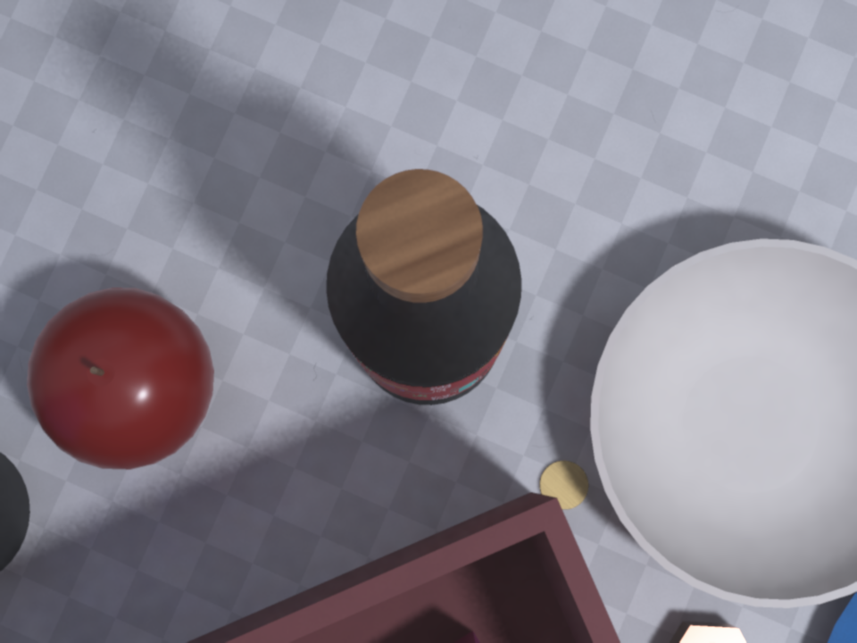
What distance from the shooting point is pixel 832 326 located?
1.745 ft

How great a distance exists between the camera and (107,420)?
19.04 inches

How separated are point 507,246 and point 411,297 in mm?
86

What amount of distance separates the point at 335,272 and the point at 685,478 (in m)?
0.20

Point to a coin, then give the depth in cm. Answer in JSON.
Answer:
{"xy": [564, 483], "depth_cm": 53.8}

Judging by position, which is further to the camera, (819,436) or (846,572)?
(819,436)

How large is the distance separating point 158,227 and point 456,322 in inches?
8.57

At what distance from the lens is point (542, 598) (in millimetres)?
532

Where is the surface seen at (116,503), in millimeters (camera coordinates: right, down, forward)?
(-126, 73, 541)

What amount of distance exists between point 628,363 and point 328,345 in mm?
121

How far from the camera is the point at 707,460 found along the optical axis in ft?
1.76

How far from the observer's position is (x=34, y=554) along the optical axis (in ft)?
1.77

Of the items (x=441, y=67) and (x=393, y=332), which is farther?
(x=441, y=67)

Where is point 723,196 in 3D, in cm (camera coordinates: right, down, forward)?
(12.2, -5.2, 55.3)

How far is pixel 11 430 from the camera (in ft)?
1.79

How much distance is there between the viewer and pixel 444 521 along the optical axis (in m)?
0.54

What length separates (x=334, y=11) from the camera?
563 millimetres

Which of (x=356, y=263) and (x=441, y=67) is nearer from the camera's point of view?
(x=356, y=263)
